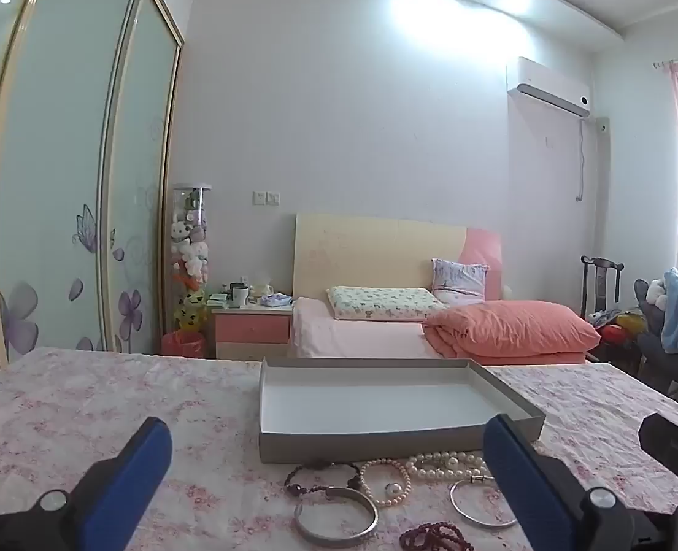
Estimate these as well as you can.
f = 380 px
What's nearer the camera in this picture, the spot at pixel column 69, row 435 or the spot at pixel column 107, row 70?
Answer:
the spot at pixel column 69, row 435
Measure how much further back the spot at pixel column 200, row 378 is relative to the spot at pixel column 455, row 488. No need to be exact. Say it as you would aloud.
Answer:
twenty centimetres
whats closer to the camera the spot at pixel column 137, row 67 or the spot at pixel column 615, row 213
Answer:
the spot at pixel column 137, row 67
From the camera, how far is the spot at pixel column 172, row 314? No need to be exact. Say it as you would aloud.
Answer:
two hundred twenty-nine centimetres
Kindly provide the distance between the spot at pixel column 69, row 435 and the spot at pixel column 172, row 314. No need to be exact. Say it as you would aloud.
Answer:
two hundred fifteen centimetres
